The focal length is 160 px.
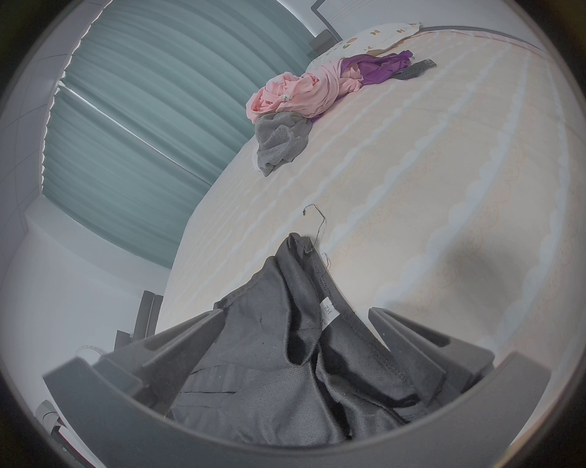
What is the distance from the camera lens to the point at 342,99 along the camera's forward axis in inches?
12.68

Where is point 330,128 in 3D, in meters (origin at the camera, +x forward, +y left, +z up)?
(0.283, -0.077, 0.217)

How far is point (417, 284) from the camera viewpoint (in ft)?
0.306

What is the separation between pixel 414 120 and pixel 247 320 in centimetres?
33.9

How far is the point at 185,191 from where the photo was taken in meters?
1.453

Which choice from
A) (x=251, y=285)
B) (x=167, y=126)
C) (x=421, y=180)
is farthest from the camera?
(x=167, y=126)

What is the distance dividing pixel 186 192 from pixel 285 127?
5.328 ft

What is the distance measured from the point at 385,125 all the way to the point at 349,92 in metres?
0.260

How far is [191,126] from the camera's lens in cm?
105.0

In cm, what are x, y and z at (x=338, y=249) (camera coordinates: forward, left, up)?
(15.4, -4.5, -1.6)

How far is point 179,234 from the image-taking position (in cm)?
180.8

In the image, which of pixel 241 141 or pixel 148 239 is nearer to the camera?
pixel 241 141

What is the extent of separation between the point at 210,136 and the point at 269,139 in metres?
1.258

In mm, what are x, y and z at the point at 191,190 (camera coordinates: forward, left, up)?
(1466, 1077, 460)

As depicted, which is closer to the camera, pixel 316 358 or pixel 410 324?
pixel 410 324

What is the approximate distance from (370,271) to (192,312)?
423mm

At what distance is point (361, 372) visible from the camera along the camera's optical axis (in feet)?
0.277

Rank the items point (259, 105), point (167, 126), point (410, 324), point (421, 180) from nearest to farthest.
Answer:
1. point (410, 324)
2. point (421, 180)
3. point (259, 105)
4. point (167, 126)

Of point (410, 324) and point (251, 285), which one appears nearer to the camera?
point (410, 324)

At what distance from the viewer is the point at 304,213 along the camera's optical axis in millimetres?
212

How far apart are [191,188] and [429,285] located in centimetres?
186.2

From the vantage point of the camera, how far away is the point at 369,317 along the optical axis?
0.089m

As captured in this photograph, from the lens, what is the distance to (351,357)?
0.096m
